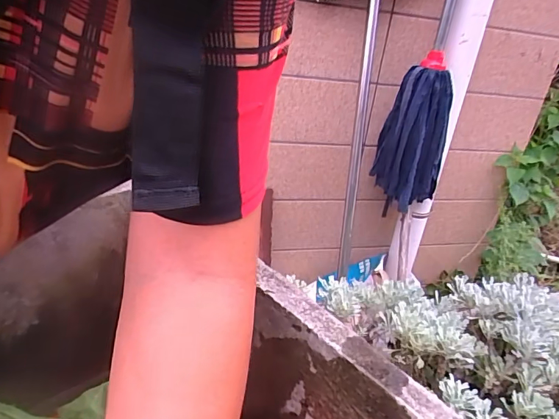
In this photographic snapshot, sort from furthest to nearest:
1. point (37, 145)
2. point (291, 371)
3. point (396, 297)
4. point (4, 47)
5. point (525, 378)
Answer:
point (396, 297) > point (525, 378) > point (291, 371) > point (37, 145) > point (4, 47)

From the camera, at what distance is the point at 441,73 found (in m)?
0.906

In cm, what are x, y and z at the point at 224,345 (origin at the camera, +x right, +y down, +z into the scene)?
(-3.0, 7.7, 24.8)

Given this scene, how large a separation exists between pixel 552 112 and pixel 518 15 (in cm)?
40.0

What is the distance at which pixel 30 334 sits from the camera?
0.459 meters

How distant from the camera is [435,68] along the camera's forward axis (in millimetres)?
906

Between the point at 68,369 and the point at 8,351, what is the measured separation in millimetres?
68

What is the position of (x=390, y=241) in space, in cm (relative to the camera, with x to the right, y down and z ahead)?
(31.7, 9.1, 121.4)

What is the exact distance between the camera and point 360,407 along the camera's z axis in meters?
0.306

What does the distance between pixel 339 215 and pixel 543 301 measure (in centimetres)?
55.9

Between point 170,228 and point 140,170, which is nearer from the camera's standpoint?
point 140,170

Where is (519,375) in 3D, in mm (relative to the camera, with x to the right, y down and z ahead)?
(343, 237, 598)

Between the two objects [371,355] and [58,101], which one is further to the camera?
[371,355]

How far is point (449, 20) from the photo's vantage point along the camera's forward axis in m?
0.883

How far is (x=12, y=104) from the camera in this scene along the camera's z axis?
22.0 centimetres

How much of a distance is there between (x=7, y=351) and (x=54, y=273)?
83 millimetres

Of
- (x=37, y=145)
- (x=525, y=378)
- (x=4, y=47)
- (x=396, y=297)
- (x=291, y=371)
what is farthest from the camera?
(x=396, y=297)

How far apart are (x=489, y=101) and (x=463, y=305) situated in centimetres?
57.6

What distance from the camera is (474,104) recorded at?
1107mm

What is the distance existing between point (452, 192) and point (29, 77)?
4.020 feet

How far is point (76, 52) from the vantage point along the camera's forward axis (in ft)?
0.659

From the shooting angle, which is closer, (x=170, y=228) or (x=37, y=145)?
(x=37, y=145)

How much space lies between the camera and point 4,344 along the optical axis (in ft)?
1.452
